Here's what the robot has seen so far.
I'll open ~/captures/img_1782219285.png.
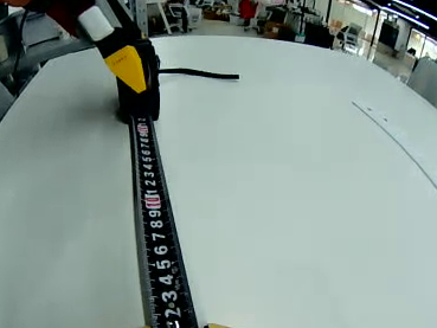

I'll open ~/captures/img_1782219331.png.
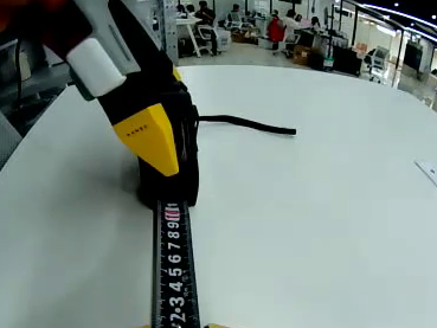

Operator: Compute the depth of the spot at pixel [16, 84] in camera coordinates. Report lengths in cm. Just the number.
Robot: 93.9
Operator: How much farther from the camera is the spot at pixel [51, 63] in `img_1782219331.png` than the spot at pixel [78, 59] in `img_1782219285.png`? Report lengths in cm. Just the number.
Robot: 62.0
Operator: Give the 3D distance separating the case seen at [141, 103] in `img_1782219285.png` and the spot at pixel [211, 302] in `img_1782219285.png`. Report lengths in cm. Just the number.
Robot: 20.6
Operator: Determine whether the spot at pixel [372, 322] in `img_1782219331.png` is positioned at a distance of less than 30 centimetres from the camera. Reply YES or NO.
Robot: YES
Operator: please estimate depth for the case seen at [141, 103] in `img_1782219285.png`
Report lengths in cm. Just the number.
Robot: 25.3
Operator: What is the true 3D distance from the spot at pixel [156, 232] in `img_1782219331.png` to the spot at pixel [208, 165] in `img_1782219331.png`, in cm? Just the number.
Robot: 10.0
